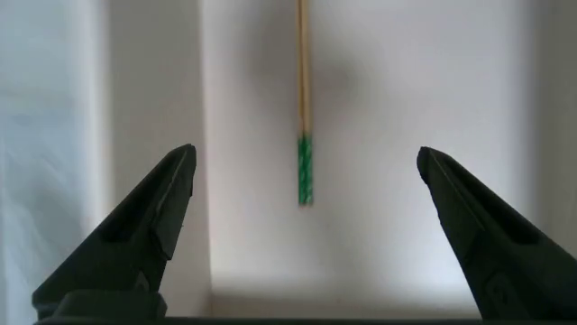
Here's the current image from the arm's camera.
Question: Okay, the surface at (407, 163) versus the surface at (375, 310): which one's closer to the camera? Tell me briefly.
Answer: The surface at (407, 163) sits closer.

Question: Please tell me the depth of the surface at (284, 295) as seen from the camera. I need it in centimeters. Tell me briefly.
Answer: It's 32.7 centimeters away.

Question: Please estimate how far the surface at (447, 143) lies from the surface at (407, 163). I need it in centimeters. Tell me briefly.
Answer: My estimate is 4.3 centimeters.

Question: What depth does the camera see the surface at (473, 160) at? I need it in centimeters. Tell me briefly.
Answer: About 27.0 centimeters from the camera.

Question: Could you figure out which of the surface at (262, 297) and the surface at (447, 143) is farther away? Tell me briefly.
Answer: The surface at (262, 297) is more distant.

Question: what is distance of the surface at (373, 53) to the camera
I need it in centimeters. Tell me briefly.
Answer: The surface at (373, 53) sits about 25.0 centimeters away.

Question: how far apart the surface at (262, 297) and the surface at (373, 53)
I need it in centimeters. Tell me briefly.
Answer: They're about 27.4 centimeters apart.

